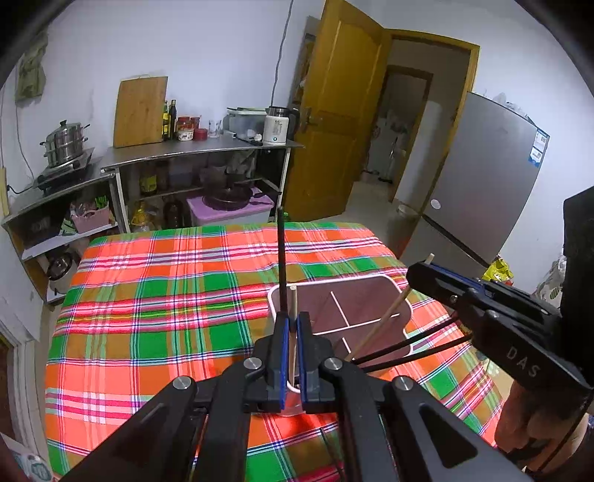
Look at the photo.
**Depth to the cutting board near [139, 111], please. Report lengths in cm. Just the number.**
89.4

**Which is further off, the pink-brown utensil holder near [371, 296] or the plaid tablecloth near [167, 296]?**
plaid tablecloth

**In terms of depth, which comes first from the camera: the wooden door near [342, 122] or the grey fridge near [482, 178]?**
grey fridge

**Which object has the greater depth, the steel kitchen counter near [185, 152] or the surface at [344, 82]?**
surface at [344, 82]

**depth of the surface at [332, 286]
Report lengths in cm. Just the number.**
23.8

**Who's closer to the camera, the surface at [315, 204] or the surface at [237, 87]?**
surface at [237, 87]

